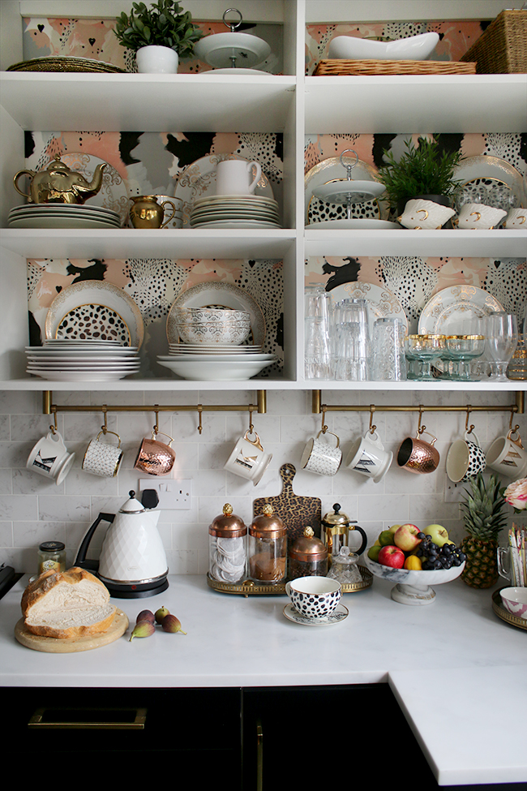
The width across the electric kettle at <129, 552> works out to 0.22 m.
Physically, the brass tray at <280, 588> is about 0.41 m in length.
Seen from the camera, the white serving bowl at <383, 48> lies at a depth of 1.85 m.
